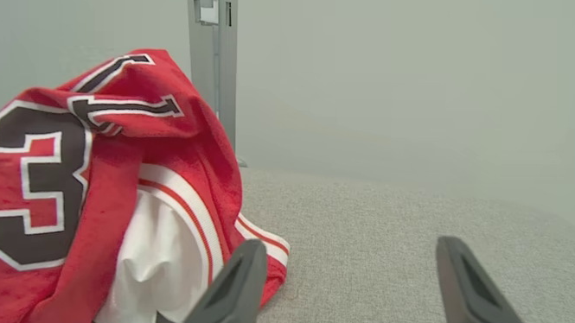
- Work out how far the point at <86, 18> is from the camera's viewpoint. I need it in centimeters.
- 73.4 centimeters.
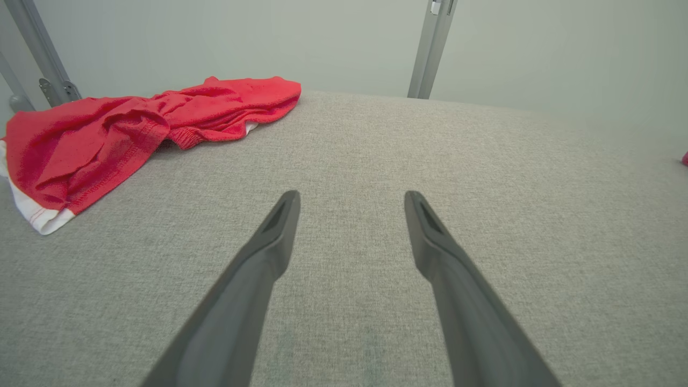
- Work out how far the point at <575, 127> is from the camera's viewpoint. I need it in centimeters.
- 40.0 centimeters.
